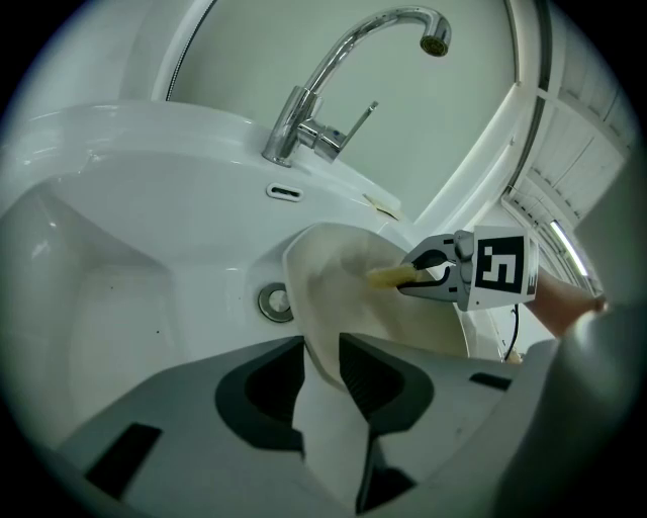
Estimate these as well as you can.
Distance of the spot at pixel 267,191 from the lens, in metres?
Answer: The spot at pixel 267,191 sits about 0.172 metres away.
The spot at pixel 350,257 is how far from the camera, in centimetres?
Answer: Estimated at 31.9 centimetres.
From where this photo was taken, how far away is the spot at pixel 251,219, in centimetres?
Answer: 18.2 centimetres.
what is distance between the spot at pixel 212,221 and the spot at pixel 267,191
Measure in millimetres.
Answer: approx 74 millimetres
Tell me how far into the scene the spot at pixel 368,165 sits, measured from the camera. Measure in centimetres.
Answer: 53.0 centimetres, roughly.
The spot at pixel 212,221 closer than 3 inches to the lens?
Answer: no
